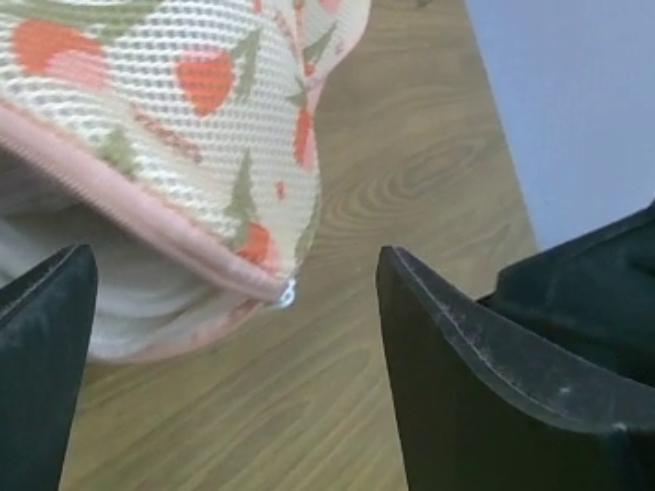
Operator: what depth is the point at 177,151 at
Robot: Roughly 167 millimetres.
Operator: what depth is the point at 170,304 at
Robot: Roughly 192 millimetres.
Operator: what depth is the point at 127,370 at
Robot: Roughly 251 millimetres.
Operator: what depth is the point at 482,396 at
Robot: Roughly 85 millimetres.
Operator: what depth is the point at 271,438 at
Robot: Roughly 311 millimetres.
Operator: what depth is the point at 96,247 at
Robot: Roughly 183 millimetres.
